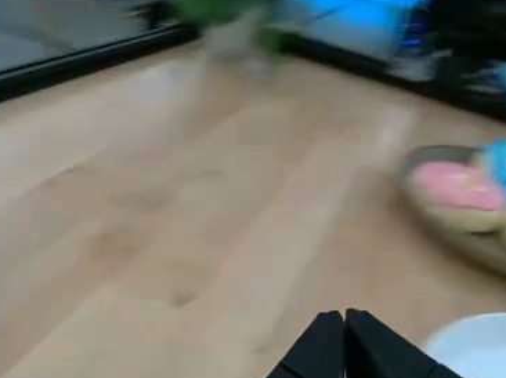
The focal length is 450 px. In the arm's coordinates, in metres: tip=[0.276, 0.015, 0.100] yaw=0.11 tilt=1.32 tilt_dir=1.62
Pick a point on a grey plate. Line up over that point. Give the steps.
Grey plate: pixel (499, 255)
Spot straight below the gripper: below the image
Gap right in the image ≈ 0.162 m
Gap up in the image ≈ 0.185 m
Image right, in the arm's axes = (cos(yaw), sin(yaw)) = (cos(0.11), sin(0.11)) = (0.994, 0.110)
Image up, in the arm's axes = (-sin(yaw), cos(yaw)) = (-0.110, 0.994)
Move = gap right × image right + gap up × image up = 0.162 × (0.994, 0.110) + 0.185 × (-0.110, 0.994) = (0.141, 0.202) m
Target = tip + move = (0.276, 0.015) + (0.141, 0.202) = (0.417, 0.217) m
Length of the move = √(0.141² + 0.202²) = 0.246 m
Already lined up (within 0.02 m)? 0.246 ≥ 0.02, so no
